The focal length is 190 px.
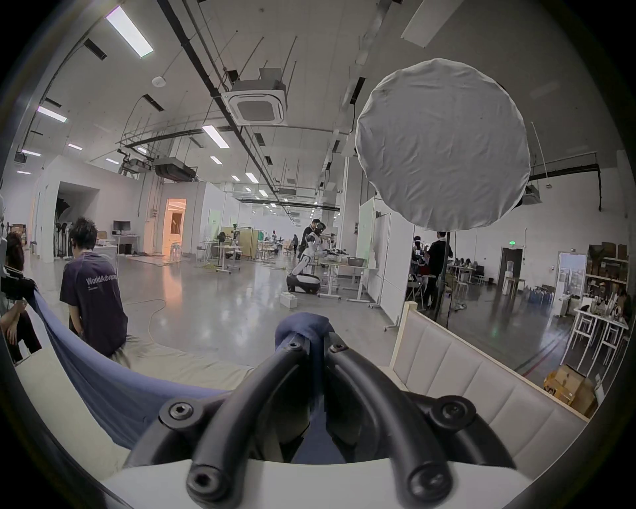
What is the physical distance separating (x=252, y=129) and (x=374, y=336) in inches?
273.27

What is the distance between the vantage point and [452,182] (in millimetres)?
658

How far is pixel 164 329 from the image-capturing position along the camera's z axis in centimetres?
162.7

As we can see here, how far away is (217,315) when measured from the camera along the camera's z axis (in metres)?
2.33

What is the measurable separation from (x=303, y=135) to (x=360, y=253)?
456.3 centimetres

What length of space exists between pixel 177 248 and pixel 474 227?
723.1 centimetres

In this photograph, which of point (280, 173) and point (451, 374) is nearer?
point (451, 374)

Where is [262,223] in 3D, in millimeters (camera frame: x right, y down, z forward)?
(-2071, -1142, 6722)

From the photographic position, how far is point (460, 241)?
6141mm

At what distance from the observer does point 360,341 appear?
81.97 inches

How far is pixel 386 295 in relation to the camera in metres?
3.03

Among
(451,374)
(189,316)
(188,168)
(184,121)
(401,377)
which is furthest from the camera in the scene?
(188,168)

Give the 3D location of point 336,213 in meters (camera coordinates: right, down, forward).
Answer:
(0.668, -1.511, 6.847)

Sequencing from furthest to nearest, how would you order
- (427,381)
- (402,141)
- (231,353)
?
(231,353), (402,141), (427,381)

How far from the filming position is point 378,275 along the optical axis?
138.08 inches

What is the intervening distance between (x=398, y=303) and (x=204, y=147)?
25.489 feet

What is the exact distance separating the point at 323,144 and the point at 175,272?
6176mm

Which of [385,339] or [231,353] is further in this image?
[385,339]

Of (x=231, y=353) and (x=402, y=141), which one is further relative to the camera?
(x=231, y=353)

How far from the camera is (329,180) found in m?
6.75

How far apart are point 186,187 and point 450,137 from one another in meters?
7.82

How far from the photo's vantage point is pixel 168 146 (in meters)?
4.62

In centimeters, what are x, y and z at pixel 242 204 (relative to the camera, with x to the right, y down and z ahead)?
(-293.0, -193.5, 674.6)
